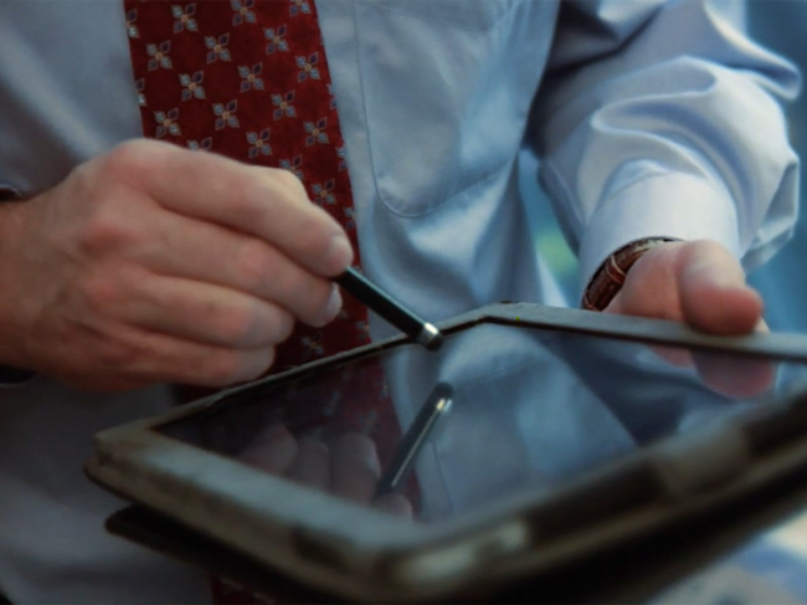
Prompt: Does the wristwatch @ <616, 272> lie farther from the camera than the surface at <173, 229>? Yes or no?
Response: yes

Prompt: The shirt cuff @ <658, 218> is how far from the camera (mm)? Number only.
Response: 753

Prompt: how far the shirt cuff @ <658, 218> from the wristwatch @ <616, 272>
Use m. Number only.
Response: 0.056

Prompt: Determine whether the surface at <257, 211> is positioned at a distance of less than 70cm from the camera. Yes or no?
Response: yes

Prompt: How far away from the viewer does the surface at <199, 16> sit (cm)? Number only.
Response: 68.1

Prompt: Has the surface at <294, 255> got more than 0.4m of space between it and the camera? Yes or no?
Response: yes

